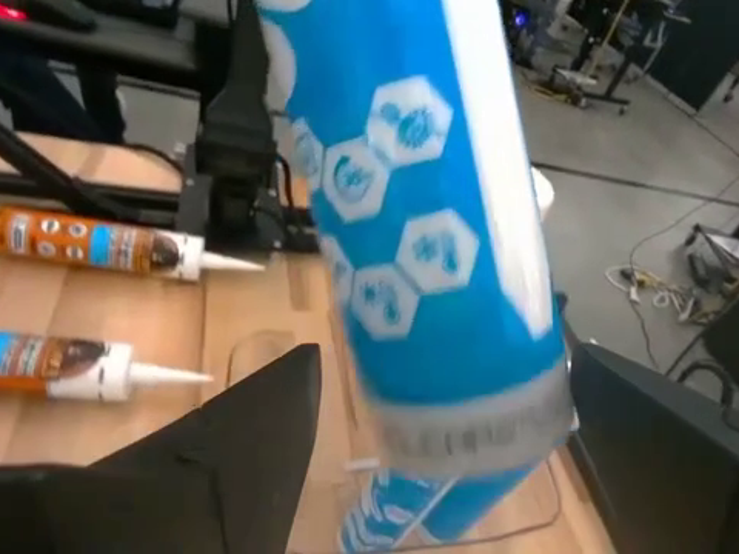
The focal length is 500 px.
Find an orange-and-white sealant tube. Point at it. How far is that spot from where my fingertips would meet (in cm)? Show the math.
Where the fingertips would meet: at (449, 363), depth ≈ 10.9 cm
Orange-and-white sealant tube: at (2, 230), depth ≈ 47.8 cm
Forward = object depth - fingertip depth = 47.8 - 10.9 = 36.9 cm
Right of the fingertips ≈ -39.6 cm
Down from the fingertips ≈ -6.5 cm
Total distance = sqrt(forward^2 + right^2 + down^2) = sqrt(36.9^2 + (-39.6)^2 + (-6.5)^2) = 54.5 cm
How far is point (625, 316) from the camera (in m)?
2.28
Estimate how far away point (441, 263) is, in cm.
10.4
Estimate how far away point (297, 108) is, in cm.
10.8
